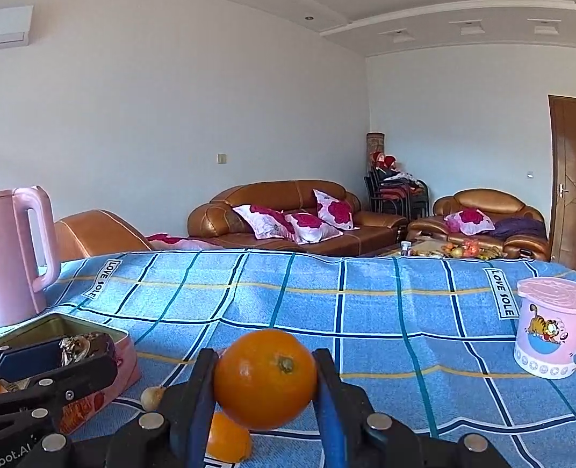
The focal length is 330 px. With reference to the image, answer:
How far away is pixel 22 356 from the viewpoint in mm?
131

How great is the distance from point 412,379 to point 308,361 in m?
0.22

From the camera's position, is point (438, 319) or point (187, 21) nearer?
point (438, 319)

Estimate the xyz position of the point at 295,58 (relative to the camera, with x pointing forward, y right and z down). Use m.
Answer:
(3.449, 0.118, -2.038)

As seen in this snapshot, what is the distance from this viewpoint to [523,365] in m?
0.27

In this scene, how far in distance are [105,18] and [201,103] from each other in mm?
1188

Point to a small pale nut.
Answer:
(152, 396)

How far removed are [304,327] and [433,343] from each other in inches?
5.93

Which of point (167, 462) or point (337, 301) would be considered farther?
point (337, 301)

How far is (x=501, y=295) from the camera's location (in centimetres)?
37.5

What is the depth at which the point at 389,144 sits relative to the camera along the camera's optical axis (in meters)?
4.38

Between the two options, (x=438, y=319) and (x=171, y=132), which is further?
(x=171, y=132)

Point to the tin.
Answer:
(117, 348)

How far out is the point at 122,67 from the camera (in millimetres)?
2143

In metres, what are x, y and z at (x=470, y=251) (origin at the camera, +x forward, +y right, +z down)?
(1.768, 1.102, 0.074)

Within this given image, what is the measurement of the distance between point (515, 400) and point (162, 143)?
8.891 ft

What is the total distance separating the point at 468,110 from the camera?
3.54m

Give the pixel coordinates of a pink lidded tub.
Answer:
[552, 332]

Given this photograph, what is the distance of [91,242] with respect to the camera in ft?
3.76

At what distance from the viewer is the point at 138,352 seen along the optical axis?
0.32 metres
